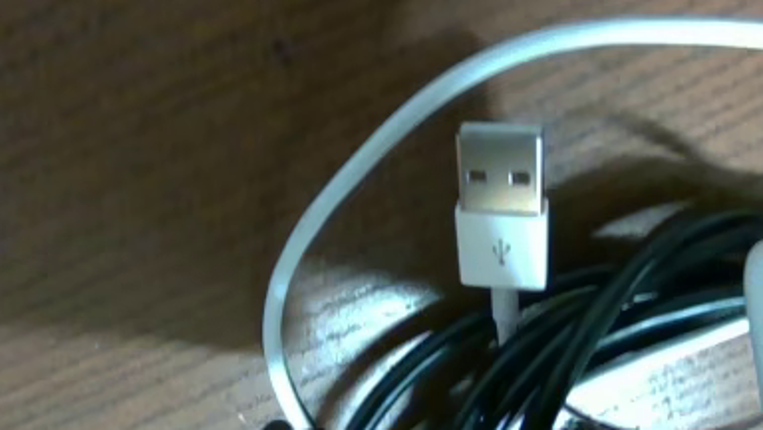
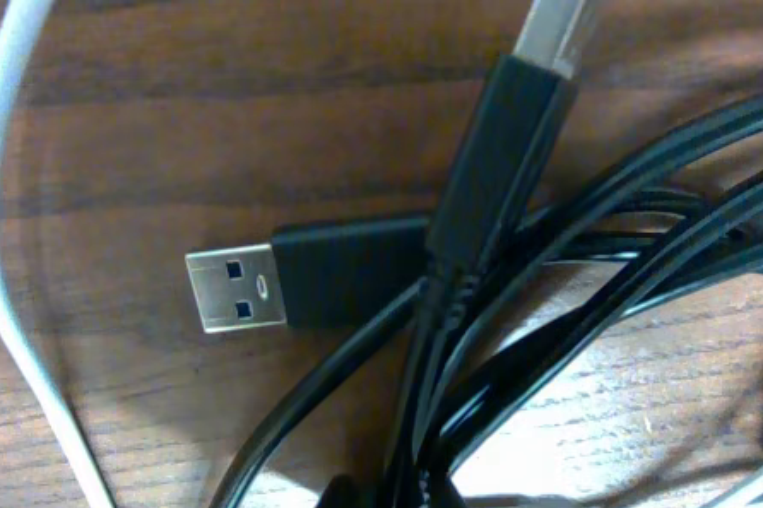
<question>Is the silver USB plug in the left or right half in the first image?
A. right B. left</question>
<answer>A. right</answer>
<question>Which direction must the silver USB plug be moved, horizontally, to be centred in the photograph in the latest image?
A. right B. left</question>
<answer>A. right</answer>
